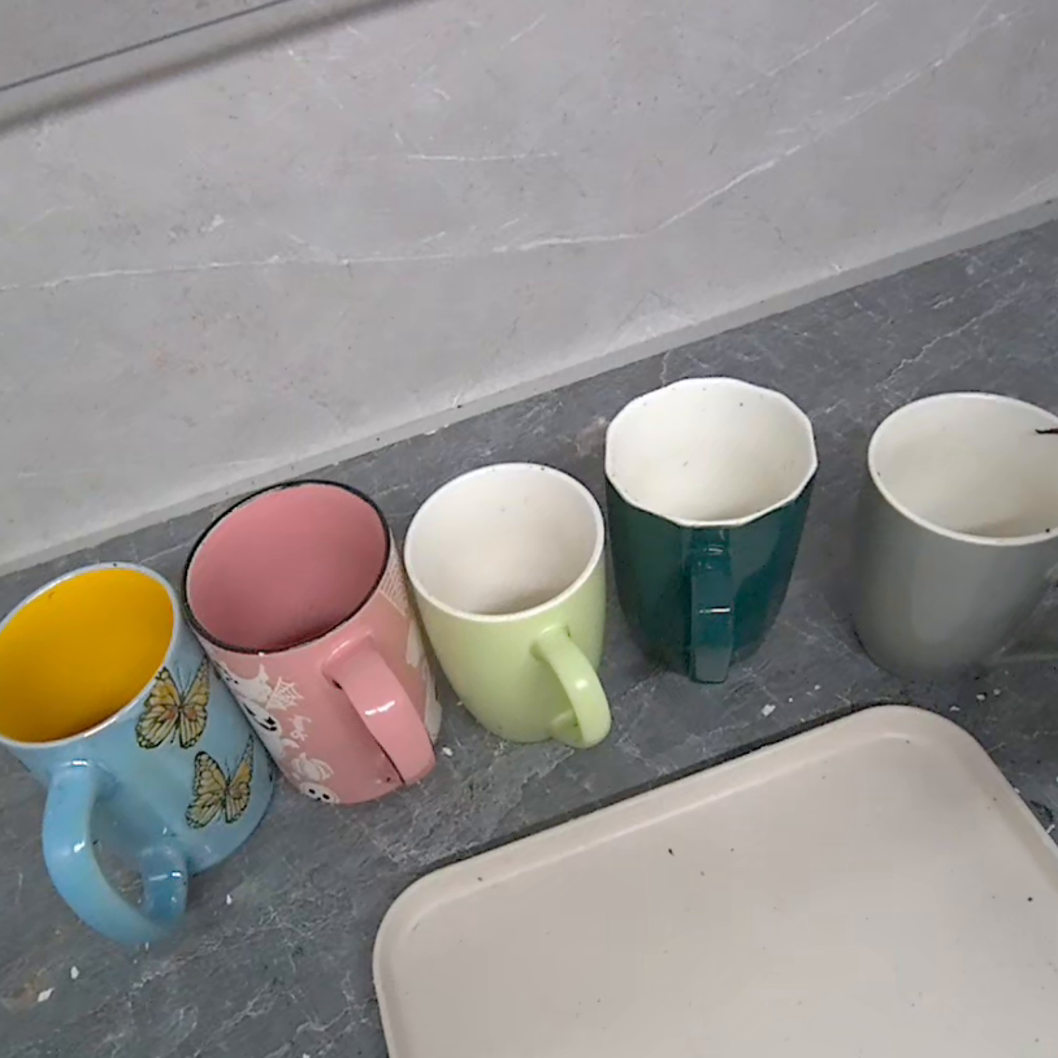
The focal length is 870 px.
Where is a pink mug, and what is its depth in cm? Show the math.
Pixel: (290, 579)
Edge pixels: (254, 495), (387, 793)
Size in pixels = √((387 - 254)² + (793 - 495)²) = 326 px
Actual size ≈ 13.5 cm
Depth = focal length × actual size / size in pixels = 870 × 13.5 / 326 = 36.0 cm
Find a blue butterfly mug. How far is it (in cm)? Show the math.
Pixel: (126, 736)
Edge pixels: (30, 596), (193, 874)
Size in pixels = √((193 - 30)² + (874 - 596)²) = 322 px
Actual size ≈ 13.0 cm
Depth = focal length × actual size / size in pixels = 870 × 13.0 / 322 = 35.1 cm
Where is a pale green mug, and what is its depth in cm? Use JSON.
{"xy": [507, 536], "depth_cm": 39.6}
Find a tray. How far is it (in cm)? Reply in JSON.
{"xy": [828, 914], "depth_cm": 34.8}
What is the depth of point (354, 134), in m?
0.48
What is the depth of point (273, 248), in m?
0.51
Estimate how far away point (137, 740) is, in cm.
32.8
